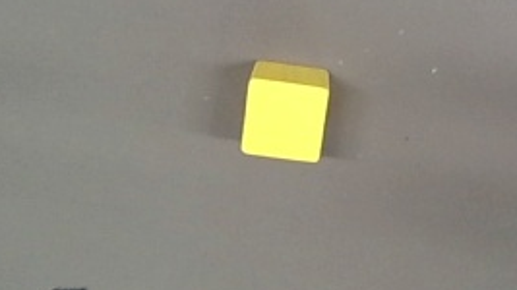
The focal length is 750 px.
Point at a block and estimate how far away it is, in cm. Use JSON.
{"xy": [285, 111], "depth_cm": 46.4}
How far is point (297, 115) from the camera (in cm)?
46.5
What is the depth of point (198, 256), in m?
0.535
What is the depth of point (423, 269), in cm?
54.7
